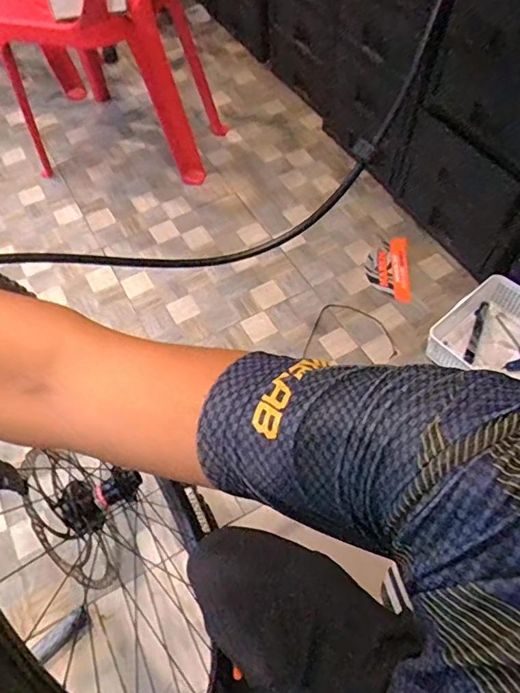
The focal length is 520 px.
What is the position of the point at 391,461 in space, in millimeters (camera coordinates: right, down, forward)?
(60, 53, 240)

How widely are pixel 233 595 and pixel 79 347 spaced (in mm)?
524

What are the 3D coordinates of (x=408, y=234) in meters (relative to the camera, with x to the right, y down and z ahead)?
(0.383, -0.290, 1.346)

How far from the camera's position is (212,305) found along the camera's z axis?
1241 mm

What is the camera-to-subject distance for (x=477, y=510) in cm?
21.6

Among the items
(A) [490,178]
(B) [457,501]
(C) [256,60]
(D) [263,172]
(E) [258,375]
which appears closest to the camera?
(B) [457,501]

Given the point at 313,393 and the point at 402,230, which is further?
the point at 402,230

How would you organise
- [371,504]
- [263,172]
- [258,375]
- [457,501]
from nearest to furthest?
[457,501]
[371,504]
[258,375]
[263,172]

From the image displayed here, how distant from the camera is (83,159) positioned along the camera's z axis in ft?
5.193

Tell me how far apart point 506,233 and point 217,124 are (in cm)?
90.1

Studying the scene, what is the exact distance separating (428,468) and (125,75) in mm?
1823

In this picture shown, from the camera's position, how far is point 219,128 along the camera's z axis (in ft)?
5.235

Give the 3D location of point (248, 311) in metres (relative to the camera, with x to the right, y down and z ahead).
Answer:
(-0.027, -0.082, 1.237)

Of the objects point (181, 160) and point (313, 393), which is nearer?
point (313, 393)

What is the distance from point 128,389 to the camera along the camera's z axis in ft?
0.877

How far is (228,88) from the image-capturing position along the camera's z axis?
1.811 meters

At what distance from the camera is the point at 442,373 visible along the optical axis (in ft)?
0.866

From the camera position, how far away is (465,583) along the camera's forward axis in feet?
0.705

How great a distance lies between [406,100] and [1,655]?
1.180 meters

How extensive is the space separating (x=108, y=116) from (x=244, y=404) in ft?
5.624

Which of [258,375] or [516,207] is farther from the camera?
[516,207]

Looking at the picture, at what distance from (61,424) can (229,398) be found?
0.313 ft

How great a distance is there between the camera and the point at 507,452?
22.1 centimetres
